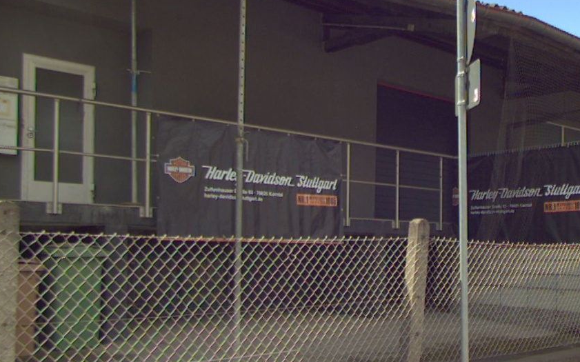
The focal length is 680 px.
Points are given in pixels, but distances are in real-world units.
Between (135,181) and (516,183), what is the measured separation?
555 cm

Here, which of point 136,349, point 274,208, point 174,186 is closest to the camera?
point 136,349

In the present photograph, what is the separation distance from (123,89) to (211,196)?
2.60m

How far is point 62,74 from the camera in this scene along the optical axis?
11281 mm

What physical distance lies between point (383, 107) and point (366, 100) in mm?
832

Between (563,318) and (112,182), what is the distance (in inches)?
260

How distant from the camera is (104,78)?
10032 mm

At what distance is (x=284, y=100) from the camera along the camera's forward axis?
11200mm

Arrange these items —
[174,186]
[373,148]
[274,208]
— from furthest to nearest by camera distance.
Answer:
[373,148] → [274,208] → [174,186]

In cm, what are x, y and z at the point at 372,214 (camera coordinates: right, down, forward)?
(149, 57, 1219)

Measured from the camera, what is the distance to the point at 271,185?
890cm

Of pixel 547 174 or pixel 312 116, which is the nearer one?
pixel 547 174

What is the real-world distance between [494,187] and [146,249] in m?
5.12

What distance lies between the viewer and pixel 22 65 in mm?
9383

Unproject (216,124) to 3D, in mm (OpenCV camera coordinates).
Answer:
(-860, -650, 8480)

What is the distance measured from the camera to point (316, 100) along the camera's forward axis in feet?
38.0

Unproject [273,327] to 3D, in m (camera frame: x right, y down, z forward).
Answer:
(-0.21, 1.84, 8.87)

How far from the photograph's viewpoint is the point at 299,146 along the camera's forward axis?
917 cm

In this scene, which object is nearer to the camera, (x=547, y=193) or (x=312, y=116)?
(x=547, y=193)

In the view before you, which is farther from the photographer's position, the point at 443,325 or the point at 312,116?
the point at 312,116

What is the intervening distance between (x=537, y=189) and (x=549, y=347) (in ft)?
9.70

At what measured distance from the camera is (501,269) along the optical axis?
1015 centimetres

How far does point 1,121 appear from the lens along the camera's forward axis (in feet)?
29.7
